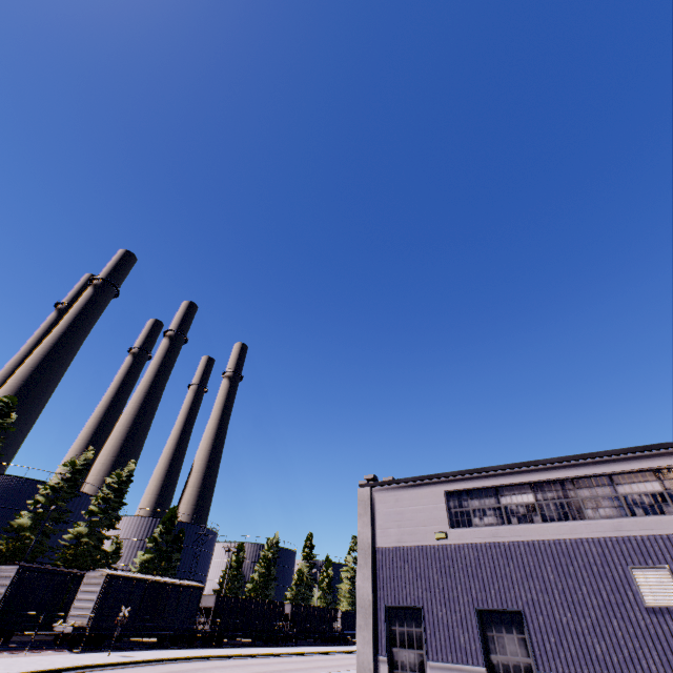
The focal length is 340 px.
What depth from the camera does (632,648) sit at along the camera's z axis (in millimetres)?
9648

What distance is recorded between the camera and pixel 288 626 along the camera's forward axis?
4347cm

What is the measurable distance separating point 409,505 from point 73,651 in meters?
29.8

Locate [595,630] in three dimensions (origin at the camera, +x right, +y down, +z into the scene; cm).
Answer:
(786, 891, 1020)

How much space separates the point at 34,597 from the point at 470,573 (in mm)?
34825

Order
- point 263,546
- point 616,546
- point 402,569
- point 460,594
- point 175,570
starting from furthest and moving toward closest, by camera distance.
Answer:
1. point 263,546
2. point 175,570
3. point 402,569
4. point 460,594
5. point 616,546

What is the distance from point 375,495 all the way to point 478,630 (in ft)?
19.8

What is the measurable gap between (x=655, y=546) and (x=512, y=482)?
13.9 feet

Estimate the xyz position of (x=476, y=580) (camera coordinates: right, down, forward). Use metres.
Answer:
(5.16, 8.98, 12.36)

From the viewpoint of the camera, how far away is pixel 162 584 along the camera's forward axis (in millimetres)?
34750

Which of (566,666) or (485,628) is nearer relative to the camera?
(566,666)

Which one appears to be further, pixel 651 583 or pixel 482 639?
pixel 482 639

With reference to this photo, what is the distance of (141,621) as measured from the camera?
32125mm

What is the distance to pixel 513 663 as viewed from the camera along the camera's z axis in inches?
425

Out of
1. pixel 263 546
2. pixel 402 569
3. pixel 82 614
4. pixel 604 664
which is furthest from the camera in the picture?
pixel 263 546

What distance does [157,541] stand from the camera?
45.8 m

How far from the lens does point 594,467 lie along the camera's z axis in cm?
1246

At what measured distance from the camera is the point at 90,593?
2794 cm

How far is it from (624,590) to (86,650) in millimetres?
35149

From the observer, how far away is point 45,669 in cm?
1766

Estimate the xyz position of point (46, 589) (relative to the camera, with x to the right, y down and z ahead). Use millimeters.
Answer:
(-23918, 20879, 27781)

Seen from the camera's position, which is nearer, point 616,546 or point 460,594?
point 616,546

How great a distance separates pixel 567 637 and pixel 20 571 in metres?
37.1
